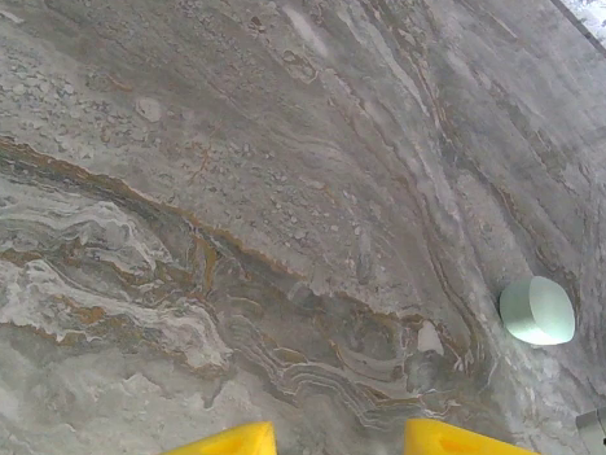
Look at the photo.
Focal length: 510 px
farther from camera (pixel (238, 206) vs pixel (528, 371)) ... pixel (528, 371)
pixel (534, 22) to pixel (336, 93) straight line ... 35 cm
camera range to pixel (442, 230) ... 31 cm
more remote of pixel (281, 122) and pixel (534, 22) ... pixel (534, 22)
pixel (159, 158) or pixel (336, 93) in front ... pixel (159, 158)
